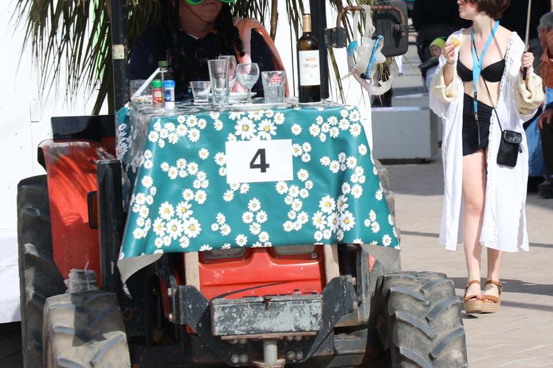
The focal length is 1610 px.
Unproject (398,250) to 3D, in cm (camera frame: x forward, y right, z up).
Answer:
(589, 45, -24)

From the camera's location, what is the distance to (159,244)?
5.67 m

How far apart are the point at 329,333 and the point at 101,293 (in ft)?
2.83

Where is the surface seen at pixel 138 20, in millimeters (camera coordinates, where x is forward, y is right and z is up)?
(7713, -656, 785)

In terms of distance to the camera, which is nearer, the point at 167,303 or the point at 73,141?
the point at 167,303

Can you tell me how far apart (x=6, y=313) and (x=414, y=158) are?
10.0 metres

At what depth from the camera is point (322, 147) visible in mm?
5769

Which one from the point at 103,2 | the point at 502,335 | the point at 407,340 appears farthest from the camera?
the point at 502,335

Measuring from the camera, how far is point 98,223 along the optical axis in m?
6.54

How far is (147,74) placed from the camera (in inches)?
277

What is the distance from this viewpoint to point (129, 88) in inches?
268

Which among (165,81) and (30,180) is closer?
(165,81)

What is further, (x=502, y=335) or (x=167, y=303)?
(x=502, y=335)

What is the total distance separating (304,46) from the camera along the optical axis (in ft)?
22.6

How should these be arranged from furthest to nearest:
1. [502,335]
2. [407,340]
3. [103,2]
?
[502,335]
[103,2]
[407,340]

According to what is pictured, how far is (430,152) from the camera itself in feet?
60.7

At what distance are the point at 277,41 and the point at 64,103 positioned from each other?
4.73ft

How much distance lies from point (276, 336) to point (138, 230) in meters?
0.61

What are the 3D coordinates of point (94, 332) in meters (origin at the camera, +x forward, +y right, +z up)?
(5.77, -0.64, -0.53)

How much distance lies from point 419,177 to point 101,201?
36.7 feet

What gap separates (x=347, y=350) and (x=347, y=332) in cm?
31

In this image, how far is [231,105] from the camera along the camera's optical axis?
6063 millimetres

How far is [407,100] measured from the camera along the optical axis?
20.8 m
